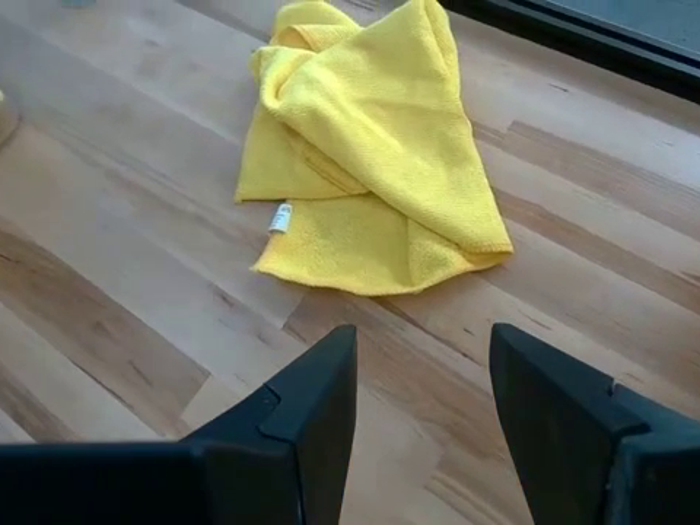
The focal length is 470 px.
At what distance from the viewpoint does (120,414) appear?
0.288 m

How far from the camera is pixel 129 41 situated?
0.411 metres

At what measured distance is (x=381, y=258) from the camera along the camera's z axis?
0.292m

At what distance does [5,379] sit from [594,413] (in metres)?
0.354

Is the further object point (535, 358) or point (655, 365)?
point (655, 365)

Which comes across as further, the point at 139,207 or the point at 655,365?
the point at 139,207

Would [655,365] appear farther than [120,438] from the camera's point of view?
No

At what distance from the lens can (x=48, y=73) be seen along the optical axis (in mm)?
411

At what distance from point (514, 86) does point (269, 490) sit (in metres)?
0.344

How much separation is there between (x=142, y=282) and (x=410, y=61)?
0.227 metres

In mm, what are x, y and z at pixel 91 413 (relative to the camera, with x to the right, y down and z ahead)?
(-153, 90, 291)

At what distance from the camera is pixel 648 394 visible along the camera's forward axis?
24.2 cm

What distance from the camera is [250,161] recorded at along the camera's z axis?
0.338 m

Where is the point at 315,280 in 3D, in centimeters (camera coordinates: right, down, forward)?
(-2.0, 1.1, 28.5)

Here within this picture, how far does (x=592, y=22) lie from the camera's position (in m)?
0.324

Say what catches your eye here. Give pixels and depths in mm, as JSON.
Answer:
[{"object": "crumpled yellow towel", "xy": [369, 146], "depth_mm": 291}]

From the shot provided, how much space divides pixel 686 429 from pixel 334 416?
0.166ft

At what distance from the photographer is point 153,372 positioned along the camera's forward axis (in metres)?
0.295
